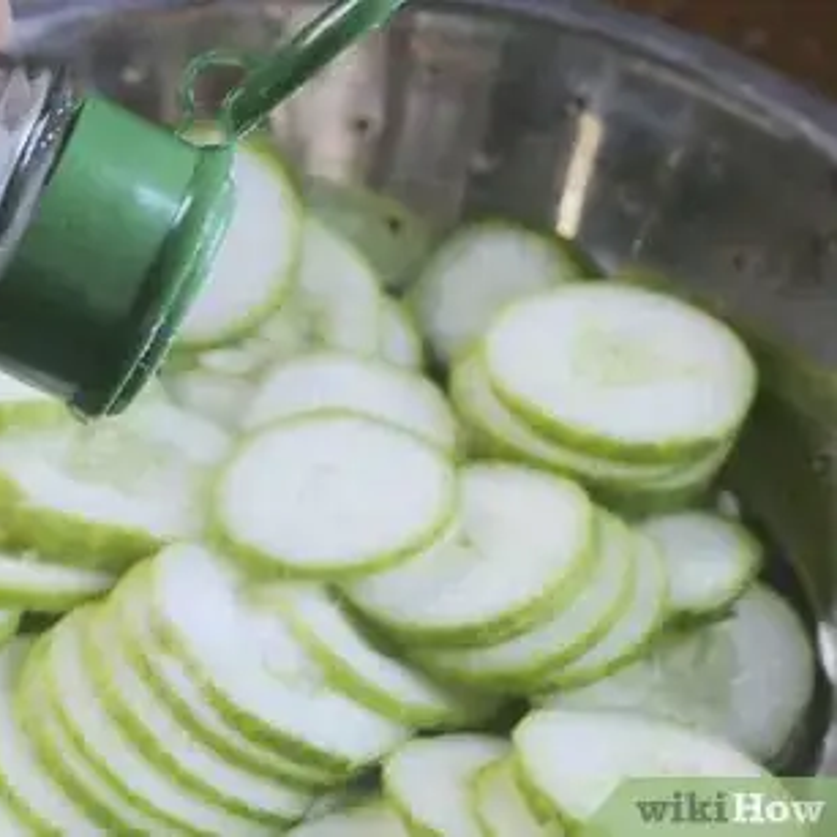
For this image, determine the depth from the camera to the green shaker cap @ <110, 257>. 17 inches
